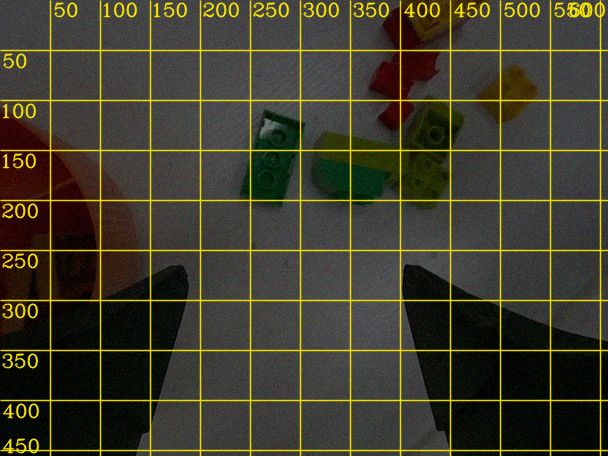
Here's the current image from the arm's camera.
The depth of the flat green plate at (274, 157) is 27.1 cm.
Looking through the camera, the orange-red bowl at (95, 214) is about 17.1 cm away.
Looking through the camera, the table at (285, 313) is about 28.0 cm away.
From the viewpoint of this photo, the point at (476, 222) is 30.8 cm away.
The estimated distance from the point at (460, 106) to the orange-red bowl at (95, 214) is 27.8 cm.
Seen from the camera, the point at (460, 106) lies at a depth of 30.5 cm.
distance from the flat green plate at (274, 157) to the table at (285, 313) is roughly 11.7 cm
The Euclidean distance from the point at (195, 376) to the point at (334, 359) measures 10.4 cm.
